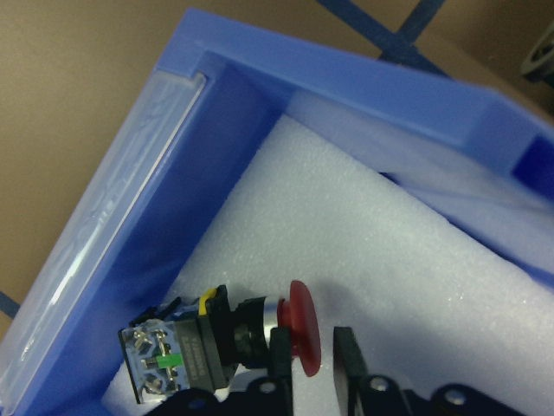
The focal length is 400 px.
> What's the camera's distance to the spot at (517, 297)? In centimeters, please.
18.2 cm.
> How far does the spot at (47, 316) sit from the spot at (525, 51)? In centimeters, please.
Around 25.1 cm.
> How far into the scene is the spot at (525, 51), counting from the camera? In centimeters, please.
19.8 cm, roughly.
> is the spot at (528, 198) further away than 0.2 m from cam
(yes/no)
No.
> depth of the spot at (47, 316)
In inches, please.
Looks like 6.4 in.
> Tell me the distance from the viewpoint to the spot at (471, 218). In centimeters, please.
Depth: 13.9 cm.
